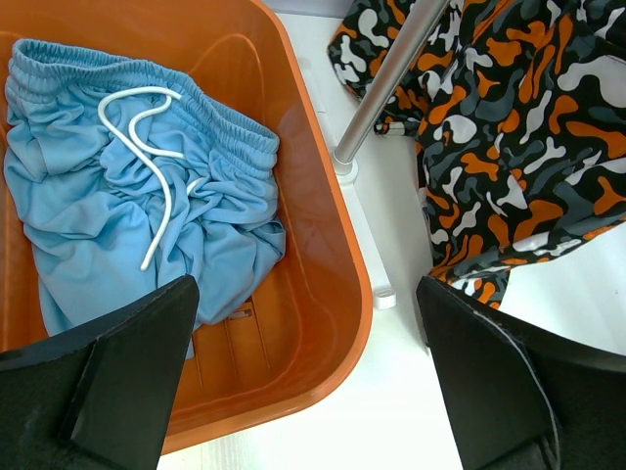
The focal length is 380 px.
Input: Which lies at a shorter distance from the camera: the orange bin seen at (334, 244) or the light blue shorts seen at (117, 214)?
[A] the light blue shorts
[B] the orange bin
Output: B
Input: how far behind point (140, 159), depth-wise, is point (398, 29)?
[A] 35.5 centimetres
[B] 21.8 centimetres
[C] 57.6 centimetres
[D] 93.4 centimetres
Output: B
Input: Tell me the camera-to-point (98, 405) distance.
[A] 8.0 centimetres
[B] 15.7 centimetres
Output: A
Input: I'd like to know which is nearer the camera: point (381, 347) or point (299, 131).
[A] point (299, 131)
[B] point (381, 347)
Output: A
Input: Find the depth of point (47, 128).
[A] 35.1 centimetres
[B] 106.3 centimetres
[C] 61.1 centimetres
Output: A
